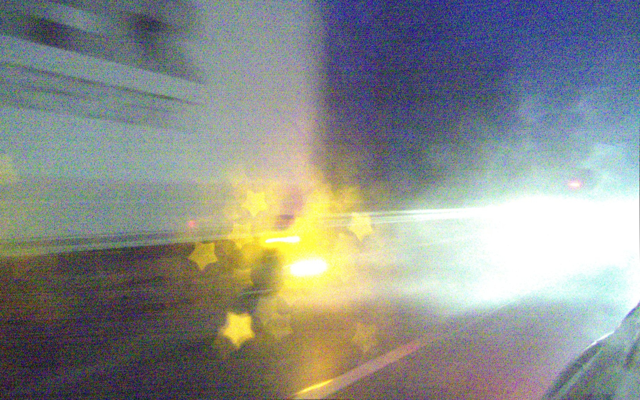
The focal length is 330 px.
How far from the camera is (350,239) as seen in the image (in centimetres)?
1129

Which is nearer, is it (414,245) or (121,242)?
(121,242)

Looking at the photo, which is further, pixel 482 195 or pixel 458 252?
pixel 482 195

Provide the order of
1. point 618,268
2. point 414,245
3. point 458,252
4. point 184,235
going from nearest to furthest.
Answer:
point 184,235 < point 618,268 < point 458,252 < point 414,245

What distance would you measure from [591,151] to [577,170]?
4.44 metres

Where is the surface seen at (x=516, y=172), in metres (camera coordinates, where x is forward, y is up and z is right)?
(49.97, 3.41, 30.32)

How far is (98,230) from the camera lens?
258 cm

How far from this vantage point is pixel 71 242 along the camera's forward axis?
96.8 inches

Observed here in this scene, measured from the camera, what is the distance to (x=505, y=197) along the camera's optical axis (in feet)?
165

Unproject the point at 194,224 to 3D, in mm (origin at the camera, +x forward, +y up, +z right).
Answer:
(3082, -255, -1130)

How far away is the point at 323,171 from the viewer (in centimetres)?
4073

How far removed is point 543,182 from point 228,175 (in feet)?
276

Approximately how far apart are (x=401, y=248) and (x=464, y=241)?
298 centimetres

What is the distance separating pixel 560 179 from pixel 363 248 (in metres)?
81.7

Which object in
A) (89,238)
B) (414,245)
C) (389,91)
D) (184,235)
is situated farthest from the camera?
(414,245)

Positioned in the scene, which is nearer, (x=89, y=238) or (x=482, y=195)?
(x=89, y=238)

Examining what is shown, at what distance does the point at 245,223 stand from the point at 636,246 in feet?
41.4

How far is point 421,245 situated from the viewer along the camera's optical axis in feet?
33.0

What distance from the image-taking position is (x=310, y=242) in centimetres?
1068

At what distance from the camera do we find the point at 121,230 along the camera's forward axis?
2.69m

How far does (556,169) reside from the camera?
238ft

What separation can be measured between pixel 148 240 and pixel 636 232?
19166 millimetres

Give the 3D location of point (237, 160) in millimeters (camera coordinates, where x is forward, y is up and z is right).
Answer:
(3447, 357, -810)
